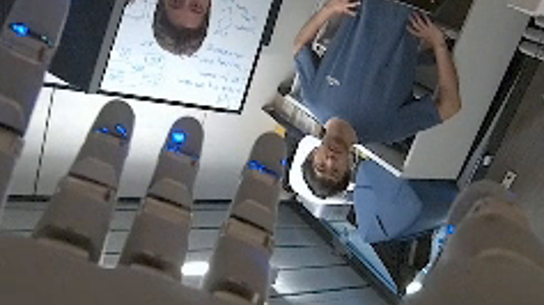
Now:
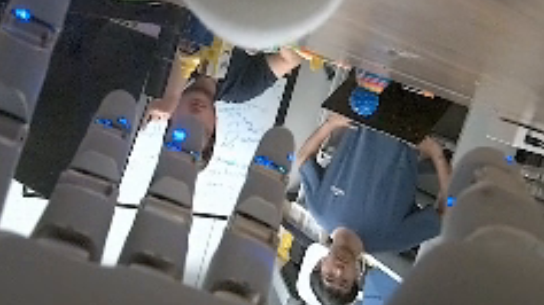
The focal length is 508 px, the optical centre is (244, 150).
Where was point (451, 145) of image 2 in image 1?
[454, 33]
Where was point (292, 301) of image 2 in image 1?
[284, 194]
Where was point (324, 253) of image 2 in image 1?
[317, 144]
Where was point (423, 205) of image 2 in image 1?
[420, 96]
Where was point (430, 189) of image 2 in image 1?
[429, 83]
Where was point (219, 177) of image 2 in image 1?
[211, 67]
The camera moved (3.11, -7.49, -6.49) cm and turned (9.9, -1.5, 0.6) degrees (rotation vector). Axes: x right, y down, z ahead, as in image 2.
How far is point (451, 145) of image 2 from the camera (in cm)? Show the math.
Same point in image 1: (454, 33)
Lens distortion: small, but non-square pixels can throw off triangulation
Depth by eye: about 239.5 cm
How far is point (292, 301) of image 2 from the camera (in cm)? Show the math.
Same point in image 1: (284, 194)
Lens distortion: small, but non-square pixels can throw off triangulation
Depth by eye: about 348.7 cm
